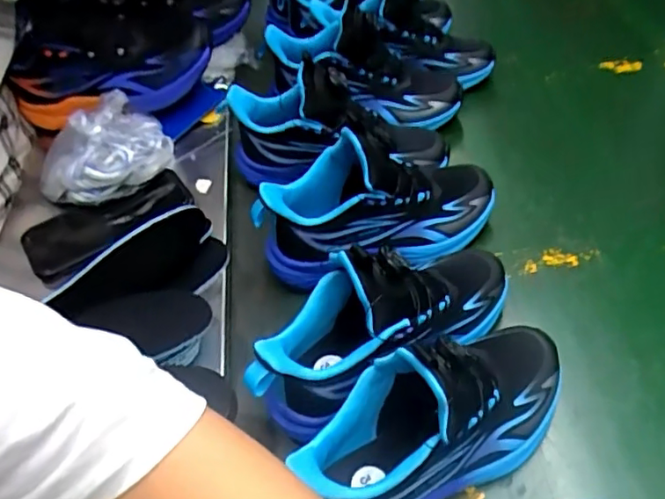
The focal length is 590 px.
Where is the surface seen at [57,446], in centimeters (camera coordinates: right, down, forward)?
(-10.6, 7.7, 24.2)

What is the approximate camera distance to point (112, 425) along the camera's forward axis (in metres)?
0.250

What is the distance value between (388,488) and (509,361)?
5.62 inches

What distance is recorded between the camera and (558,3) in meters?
0.959

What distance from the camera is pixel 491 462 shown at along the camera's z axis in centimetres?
41.7

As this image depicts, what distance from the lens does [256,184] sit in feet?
2.216

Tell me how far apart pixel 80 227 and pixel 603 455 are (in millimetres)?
599

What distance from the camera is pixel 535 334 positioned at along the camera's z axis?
18.05 inches

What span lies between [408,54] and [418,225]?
290 millimetres

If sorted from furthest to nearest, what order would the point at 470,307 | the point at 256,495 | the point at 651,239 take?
the point at 651,239, the point at 470,307, the point at 256,495

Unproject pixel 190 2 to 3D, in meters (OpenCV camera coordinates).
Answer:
(-0.177, -0.314, 0.774)

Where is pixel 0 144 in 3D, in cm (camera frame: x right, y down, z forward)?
(-35.6, -11.3, 68.2)

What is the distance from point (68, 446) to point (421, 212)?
380 millimetres

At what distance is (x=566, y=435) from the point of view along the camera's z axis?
1.478 ft

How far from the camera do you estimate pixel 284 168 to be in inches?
25.57

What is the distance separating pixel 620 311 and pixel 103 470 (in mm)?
453

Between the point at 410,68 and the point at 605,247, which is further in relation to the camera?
the point at 410,68

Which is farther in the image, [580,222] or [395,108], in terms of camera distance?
[395,108]

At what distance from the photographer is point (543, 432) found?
0.439 meters

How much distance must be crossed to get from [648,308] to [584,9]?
0.637 meters

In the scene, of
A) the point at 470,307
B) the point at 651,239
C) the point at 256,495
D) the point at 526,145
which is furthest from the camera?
the point at 526,145

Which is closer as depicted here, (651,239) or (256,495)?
(256,495)

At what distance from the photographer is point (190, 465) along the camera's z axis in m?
0.250
